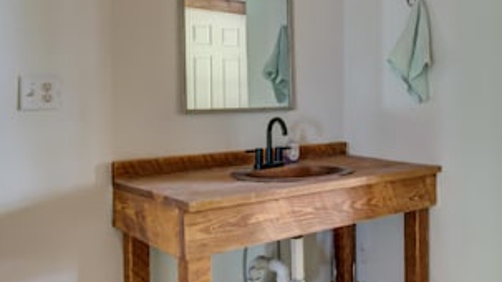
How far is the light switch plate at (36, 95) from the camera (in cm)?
178.0
